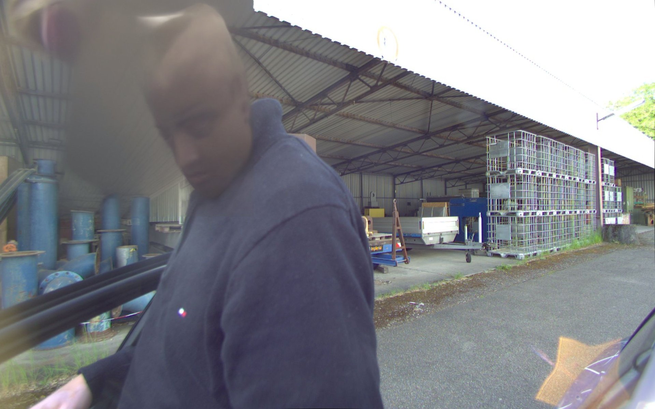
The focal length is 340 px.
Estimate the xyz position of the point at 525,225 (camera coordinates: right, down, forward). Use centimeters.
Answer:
(610, 72, 1022)

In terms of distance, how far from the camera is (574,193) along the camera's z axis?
1332 cm

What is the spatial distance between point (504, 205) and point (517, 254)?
1627 millimetres

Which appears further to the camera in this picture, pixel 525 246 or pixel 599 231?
pixel 599 231

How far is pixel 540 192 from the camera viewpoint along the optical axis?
36.1ft

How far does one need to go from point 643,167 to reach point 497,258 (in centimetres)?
3550

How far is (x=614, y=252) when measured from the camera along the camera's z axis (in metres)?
10.6

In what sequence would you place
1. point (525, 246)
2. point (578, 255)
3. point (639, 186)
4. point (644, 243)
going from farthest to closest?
1. point (639, 186)
2. point (644, 243)
3. point (525, 246)
4. point (578, 255)

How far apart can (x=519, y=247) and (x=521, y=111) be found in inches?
152

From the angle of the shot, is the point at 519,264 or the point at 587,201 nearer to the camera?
the point at 519,264

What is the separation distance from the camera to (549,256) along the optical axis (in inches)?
375

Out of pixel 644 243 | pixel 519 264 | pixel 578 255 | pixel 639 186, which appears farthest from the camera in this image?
pixel 639 186

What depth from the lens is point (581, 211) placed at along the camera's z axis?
13.0 metres

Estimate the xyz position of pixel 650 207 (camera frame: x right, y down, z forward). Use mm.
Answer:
(25797, 553, 26701)

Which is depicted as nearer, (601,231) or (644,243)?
(644,243)

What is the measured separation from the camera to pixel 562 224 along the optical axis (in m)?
11.4

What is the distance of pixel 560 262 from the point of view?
876cm

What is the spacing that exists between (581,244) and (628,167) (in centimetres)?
3079

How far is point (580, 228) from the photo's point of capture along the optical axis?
43.2 feet

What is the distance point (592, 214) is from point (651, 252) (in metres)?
4.08

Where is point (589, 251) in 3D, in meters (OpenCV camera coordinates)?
(8.36, 1.54, 10.62)

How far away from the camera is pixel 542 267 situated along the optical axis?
8.05m

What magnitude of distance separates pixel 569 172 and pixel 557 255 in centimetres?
526
